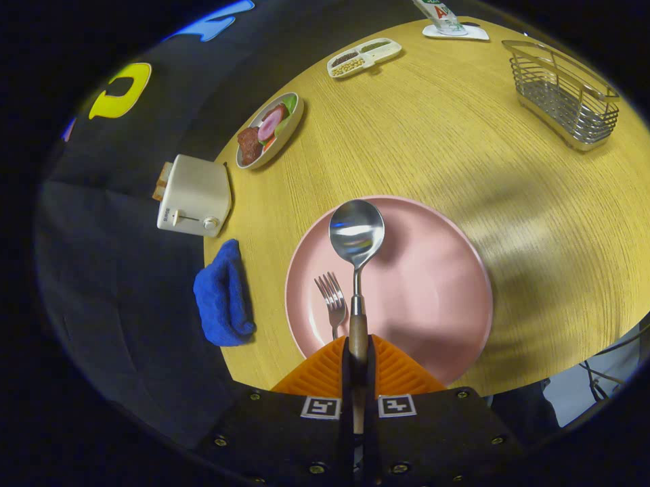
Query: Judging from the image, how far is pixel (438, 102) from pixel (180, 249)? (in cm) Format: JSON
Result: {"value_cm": 69}
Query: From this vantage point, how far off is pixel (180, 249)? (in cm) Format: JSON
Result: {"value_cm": 55}
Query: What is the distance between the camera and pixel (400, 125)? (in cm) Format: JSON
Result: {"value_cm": 20}
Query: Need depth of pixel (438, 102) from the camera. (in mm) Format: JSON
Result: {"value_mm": 172}
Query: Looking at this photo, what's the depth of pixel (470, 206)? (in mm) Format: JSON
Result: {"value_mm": 143}
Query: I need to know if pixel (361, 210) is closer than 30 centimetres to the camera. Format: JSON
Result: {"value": true}
